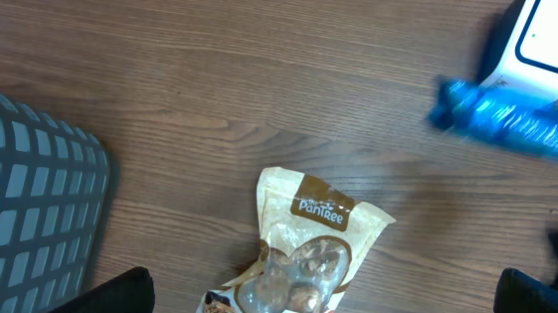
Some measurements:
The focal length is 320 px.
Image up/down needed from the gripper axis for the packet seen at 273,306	down
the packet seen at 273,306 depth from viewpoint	13.3 inches
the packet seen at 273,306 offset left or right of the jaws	left: 1.9 inches
